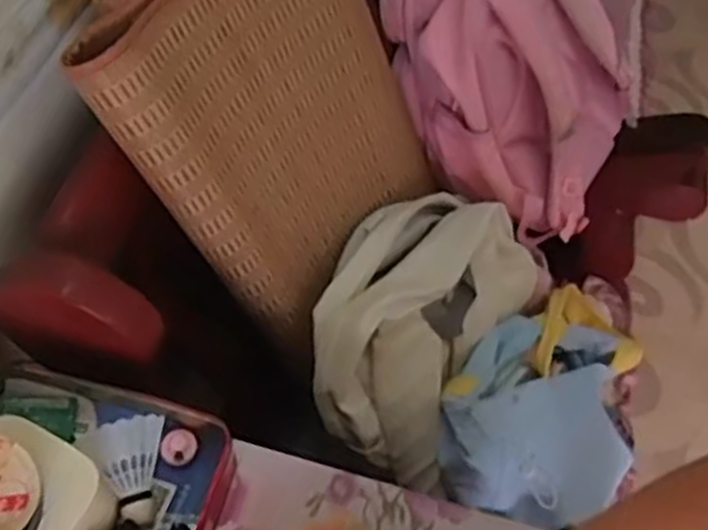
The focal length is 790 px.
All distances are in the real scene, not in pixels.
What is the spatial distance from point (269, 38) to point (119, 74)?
0.191 meters

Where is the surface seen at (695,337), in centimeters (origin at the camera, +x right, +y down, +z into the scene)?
(67.3, 14.1, 157.4)

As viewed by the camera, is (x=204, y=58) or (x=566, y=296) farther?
(x=566, y=296)

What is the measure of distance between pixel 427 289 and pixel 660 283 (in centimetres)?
94.1

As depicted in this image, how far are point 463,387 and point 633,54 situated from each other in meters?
0.977

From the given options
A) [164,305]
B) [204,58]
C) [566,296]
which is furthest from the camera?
[566,296]

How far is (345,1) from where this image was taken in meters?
0.818

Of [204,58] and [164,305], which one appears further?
[164,305]

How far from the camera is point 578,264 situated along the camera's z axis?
128.5cm

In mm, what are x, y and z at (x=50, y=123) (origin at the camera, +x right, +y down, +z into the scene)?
(-290, -136, 742)

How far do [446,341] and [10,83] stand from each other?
1.751 ft

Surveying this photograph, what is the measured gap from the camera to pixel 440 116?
3.238 ft

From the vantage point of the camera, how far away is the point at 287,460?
65.6cm

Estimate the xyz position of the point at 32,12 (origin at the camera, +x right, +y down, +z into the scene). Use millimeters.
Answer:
(-282, -222, 676)

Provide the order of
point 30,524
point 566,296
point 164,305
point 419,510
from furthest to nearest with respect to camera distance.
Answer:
point 566,296
point 164,305
point 419,510
point 30,524

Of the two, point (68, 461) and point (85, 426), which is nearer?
point (68, 461)

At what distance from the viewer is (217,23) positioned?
2.306 ft

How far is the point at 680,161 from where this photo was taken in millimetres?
1095

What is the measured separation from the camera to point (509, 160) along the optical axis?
0.993m

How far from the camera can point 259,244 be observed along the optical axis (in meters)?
0.807

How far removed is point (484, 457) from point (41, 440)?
0.465m

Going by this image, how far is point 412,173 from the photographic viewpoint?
1006 mm

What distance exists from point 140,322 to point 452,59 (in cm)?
46.0
